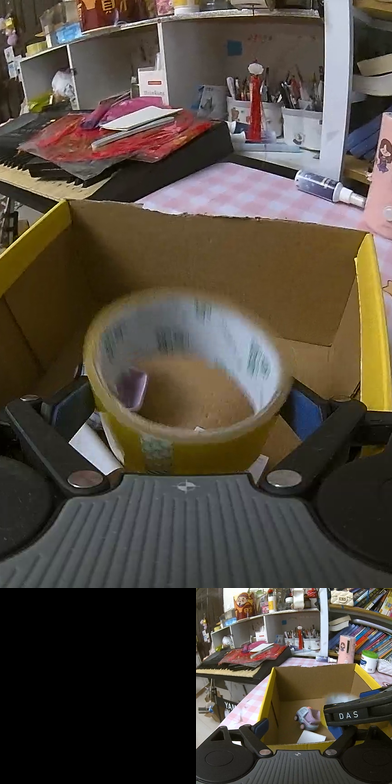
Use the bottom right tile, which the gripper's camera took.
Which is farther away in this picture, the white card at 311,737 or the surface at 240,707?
the surface at 240,707
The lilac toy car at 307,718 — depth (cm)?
23.5 cm
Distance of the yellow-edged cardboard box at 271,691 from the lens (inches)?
8.8 in
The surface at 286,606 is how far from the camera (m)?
0.637 m
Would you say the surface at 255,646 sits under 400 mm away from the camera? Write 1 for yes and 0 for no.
0
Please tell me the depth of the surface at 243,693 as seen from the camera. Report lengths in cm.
118.7 cm
